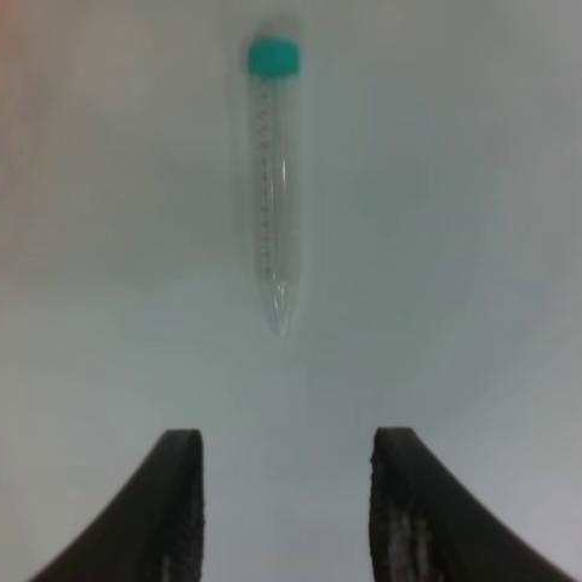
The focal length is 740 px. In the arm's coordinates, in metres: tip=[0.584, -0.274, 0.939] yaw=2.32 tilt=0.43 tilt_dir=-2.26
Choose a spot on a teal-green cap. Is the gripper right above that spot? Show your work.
Teal-green cap: at (275, 57)
Going straight down, the gripper lands at: (280, 378)
Offset right in the picture ≈ -0.002 m
Offset up in the picture ≈ 0.132 m
Picture right, in the arm's axes = (cos(yaw), sin(yaw)) = (cos(2.32), sin(2.32)) = (-0.681, 0.732)
Picture up, in the arm's axes = (-sin(yaw), cos(yaw)) = (-0.732, -0.681)
Move = offset right × picture right + offset up × picture up = -0.002 × (-0.681, 0.732) + 0.132 × (-0.732, -0.681) = (-0.095, -0.091) m
New position = tip + move = (0.584, -0.274) + (-0.095, -0.091) = (0.489, -0.365) m
Length of the move = √((-0.095)² + (-0.091)²) = 0.132 m
Lined up (within 0.02 m)? 0.132 ≥ 0.02, so no
